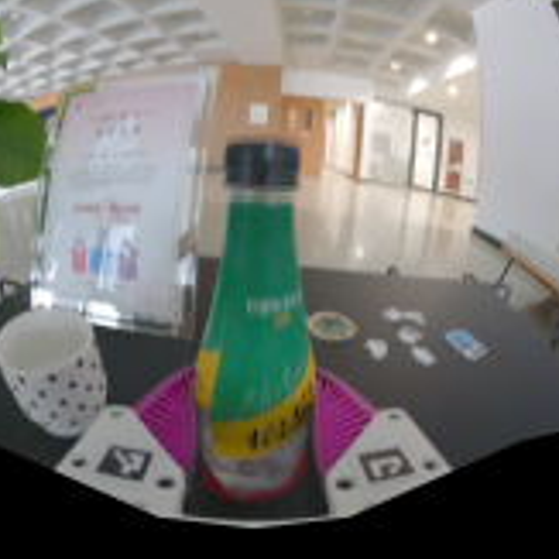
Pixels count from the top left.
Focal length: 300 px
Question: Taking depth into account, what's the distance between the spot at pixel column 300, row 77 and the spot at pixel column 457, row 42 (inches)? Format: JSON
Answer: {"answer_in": 161.6}

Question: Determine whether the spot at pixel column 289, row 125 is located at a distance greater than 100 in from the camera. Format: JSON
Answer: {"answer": true}

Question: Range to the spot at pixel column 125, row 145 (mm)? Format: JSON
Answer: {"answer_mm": 308}

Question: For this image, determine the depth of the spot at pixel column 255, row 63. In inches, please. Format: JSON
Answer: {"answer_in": 220.8}

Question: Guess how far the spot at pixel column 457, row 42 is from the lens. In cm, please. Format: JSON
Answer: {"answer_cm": 294.6}

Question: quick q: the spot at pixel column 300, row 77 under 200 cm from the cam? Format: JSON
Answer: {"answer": false}

